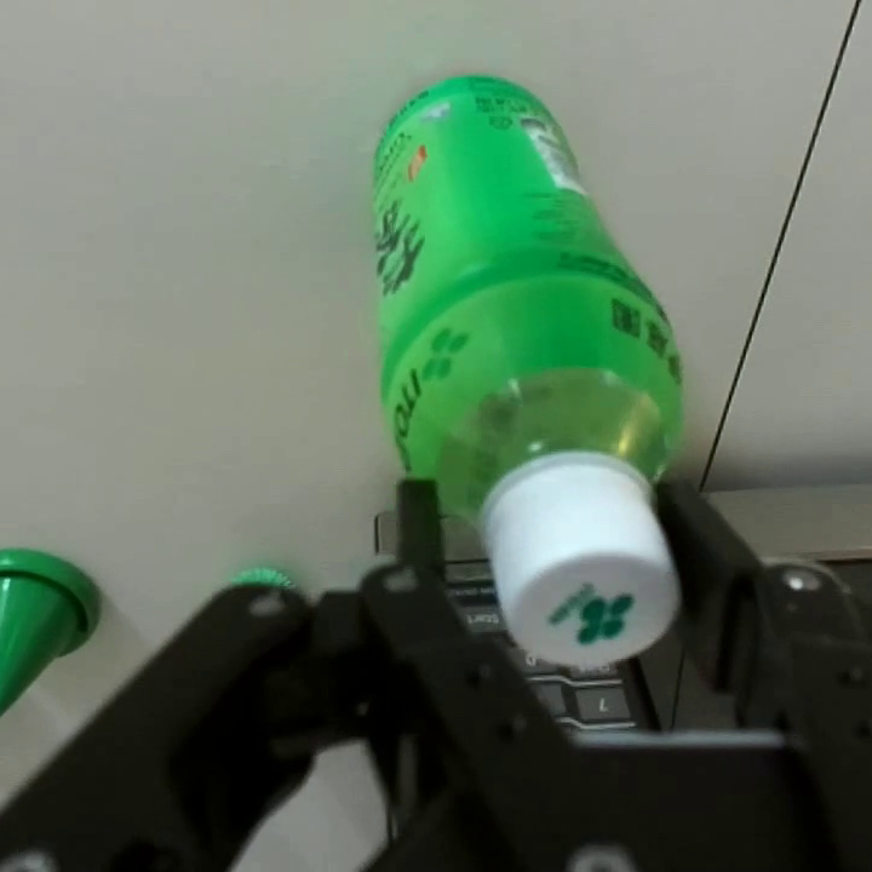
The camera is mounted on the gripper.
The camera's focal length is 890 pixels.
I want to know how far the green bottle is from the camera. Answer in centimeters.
Roughly 16.8 cm
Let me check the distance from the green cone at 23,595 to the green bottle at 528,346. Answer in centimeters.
Roughly 32.2 cm
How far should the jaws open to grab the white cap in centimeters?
Roughly 2.9 cm
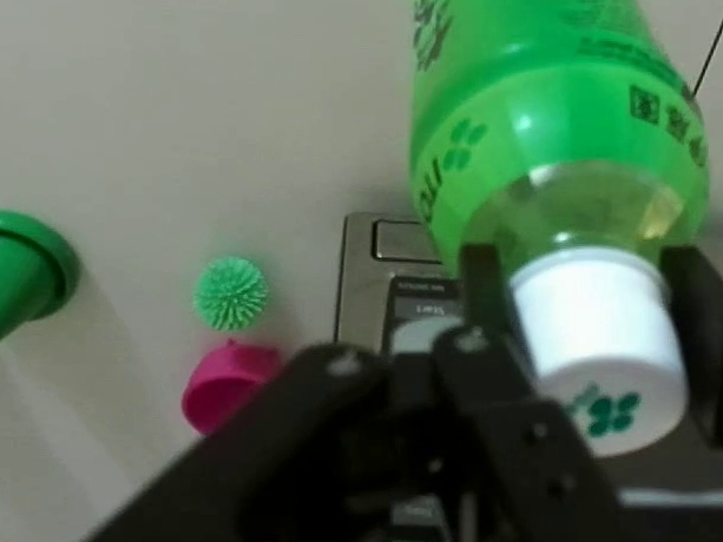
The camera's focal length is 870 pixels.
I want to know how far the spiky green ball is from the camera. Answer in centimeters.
Roughly 43.7 cm
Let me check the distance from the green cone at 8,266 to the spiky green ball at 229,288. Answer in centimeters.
Roughly 10.6 cm
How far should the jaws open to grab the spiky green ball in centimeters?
Roughly 3.6 cm
